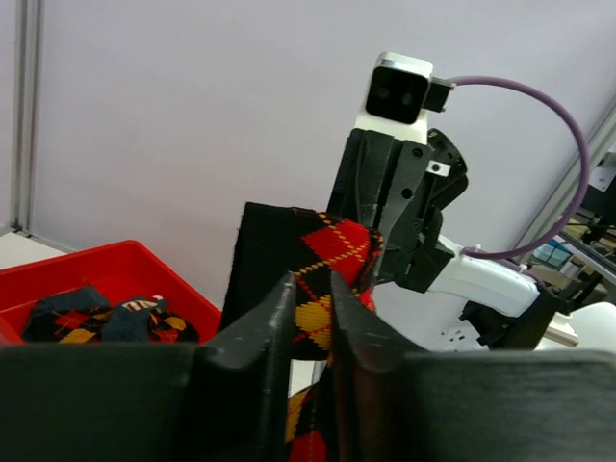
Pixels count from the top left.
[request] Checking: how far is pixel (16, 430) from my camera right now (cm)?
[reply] About 3.0 cm.
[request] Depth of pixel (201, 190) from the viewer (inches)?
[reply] About 30.9 in.
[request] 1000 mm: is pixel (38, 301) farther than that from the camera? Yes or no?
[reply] No.
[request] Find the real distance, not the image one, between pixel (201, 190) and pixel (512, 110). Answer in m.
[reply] About 0.616 m.
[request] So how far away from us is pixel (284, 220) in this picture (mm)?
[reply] About 181 mm.
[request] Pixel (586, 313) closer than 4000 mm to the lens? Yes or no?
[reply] Yes.
